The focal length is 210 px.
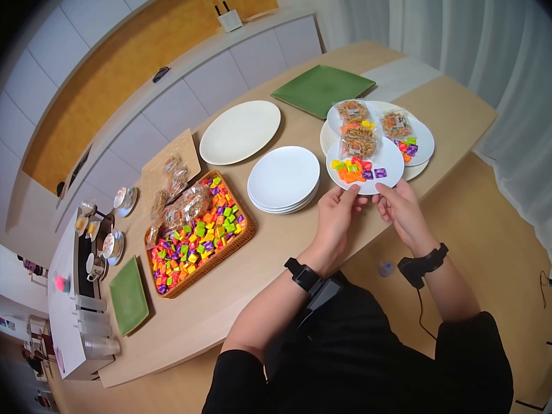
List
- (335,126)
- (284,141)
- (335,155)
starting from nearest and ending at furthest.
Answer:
(335,155), (335,126), (284,141)

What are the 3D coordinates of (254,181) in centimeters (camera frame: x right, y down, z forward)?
(-5.2, -6.3, 51.4)

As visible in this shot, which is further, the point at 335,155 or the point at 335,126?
the point at 335,126

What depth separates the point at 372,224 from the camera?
438 millimetres

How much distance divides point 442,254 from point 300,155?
0.384m

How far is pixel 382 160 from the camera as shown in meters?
0.424

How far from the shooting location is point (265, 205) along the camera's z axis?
1.580ft

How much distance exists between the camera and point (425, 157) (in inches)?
16.66

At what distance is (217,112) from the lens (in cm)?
88.0

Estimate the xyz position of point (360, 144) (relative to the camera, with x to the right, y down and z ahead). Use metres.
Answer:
(0.187, -0.143, 0.433)

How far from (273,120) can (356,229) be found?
42.1cm

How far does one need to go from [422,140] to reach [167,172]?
843 mm

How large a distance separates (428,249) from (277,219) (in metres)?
0.348

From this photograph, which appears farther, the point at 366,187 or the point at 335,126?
the point at 335,126

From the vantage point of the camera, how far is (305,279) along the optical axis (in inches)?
13.80

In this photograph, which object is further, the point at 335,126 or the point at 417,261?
the point at 335,126

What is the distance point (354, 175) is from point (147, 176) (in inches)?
31.37

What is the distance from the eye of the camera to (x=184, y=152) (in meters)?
0.765

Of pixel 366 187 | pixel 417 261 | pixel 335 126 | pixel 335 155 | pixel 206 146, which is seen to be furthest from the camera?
pixel 206 146

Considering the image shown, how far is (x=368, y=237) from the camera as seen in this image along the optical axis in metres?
0.436

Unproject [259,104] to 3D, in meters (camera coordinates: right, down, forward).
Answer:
(-0.064, -0.360, 0.682)

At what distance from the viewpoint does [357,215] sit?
1.443 ft

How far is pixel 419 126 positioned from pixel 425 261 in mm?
372
